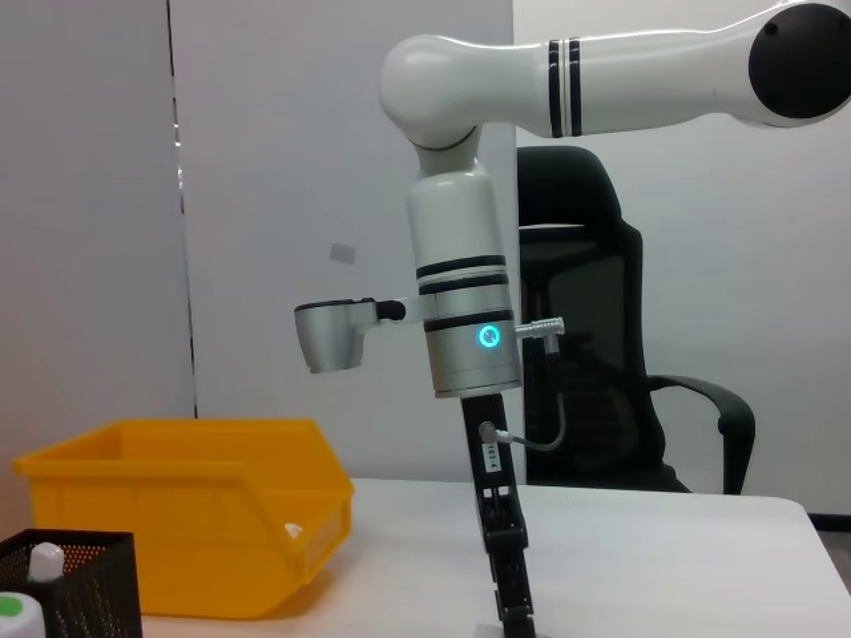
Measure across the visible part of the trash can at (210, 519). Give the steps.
True size ≈ 23.8 cm
Opposite edges: (35, 519), (351, 519)
Size in the image = 351 - 35 = 316 px
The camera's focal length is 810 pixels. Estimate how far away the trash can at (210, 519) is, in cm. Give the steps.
Distance = focal length · true size / size in the image = 810 · 23.8 / 316 = 61.0 cm
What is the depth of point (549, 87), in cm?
47.4
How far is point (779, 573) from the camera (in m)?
0.63
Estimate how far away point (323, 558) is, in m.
0.61
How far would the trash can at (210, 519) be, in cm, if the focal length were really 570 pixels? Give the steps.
Distance = focal length · true size / size in the image = 570 · 23.8 / 316 = 42.9 cm
